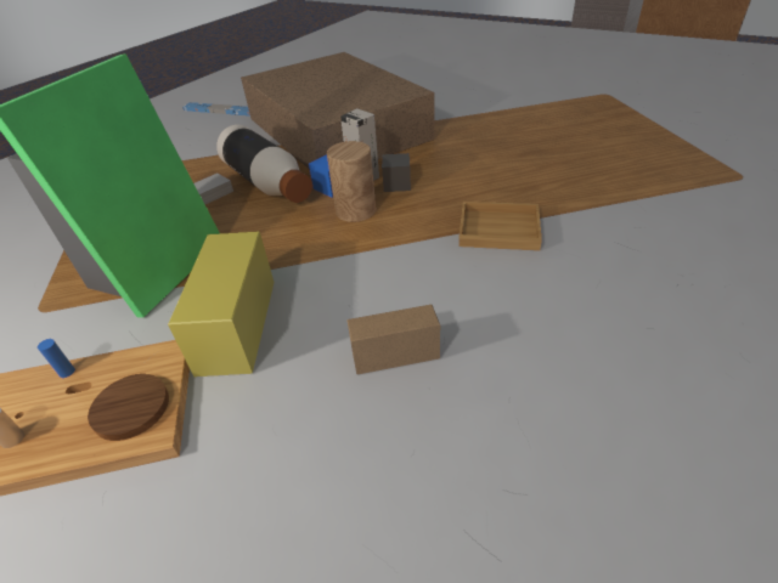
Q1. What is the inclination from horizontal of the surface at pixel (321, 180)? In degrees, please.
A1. 90

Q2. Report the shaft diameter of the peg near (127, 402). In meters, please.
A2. 0.047

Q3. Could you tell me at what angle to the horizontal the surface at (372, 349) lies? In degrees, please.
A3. 90

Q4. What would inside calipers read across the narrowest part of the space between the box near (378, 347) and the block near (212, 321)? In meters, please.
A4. 0.069

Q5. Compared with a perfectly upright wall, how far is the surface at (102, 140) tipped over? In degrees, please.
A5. 11

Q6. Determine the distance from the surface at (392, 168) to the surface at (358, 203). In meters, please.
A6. 0.063

